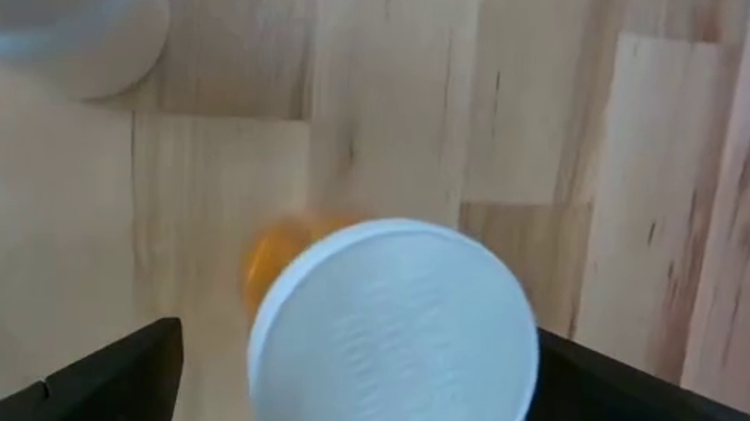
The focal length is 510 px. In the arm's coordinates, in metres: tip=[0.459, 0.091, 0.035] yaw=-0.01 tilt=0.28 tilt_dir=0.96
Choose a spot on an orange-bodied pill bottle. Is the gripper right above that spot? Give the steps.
Orange-bodied pill bottle: pixel (392, 368)
Where the gripper would land: (356, 351)
Offset right in the image ~ -0.004 m
Offset up in the image ~ 0.007 m, ignoring height (the point only appears below the landing spot because of the viewpoint)
Image right, in the arm's axes = (cos(yaw), sin(yaw)) = (cos(-0.01), sin(-0.01)) = (1.000, -0.010)
Image up, in the arm's axes = (-sin(yaw), cos(yaw)) = (0.010, 1.000)
Move = offset right * image right + offset up * image up = -0.004 * (1.000, -0.010) + 0.007 * (0.010, 1.000) = (-0.004, 0.007) m
Goal = tip + move = (0.459, 0.091) + (-0.004, 0.007) = (0.455, 0.098) m
Distance to move = sqrt((-0.004)**2 + 0.007**2) = 0.008 m
Lined up (within 0.02 m)? 0.008 < 0.02, so yes
